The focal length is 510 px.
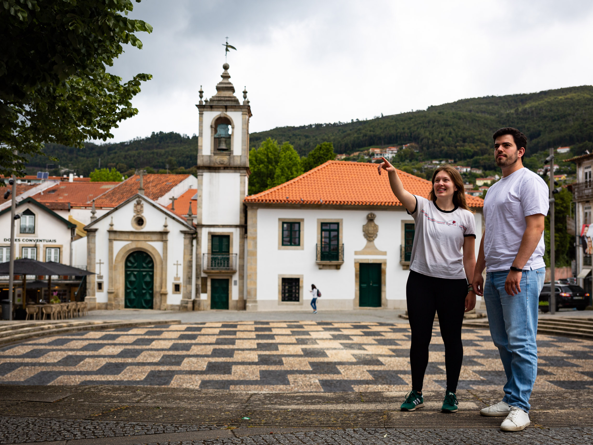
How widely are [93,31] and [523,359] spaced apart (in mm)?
4394

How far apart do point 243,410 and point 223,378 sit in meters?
4.68

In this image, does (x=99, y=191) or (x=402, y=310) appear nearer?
(x=402, y=310)

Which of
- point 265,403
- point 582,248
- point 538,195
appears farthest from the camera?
point 582,248

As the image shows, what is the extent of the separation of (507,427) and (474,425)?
23 centimetres

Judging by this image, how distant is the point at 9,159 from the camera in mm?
8989

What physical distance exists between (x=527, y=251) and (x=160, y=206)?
2463 cm

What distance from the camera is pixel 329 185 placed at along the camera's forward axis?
1061 inches

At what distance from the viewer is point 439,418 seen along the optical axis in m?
3.28

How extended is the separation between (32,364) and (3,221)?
2316cm

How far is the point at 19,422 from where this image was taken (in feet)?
11.1

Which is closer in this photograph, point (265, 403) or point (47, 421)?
point (47, 421)

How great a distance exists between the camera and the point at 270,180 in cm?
3992

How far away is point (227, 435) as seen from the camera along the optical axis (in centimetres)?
299

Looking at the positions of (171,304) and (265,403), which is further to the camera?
(171,304)

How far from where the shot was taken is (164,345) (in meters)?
11.8

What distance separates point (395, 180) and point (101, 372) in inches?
274

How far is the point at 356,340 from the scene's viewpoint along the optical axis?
43.7 ft

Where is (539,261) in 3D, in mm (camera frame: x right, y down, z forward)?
(1589, 254, 3350)

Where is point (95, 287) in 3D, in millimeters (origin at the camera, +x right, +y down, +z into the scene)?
(-10067, 3279, 25418)

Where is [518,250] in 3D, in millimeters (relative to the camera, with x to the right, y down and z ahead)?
(1450, 184, 3343)

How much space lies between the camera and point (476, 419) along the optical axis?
10.7ft

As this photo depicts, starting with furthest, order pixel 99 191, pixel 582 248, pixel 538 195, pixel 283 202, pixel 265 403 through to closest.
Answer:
pixel 99 191, pixel 582 248, pixel 283 202, pixel 265 403, pixel 538 195
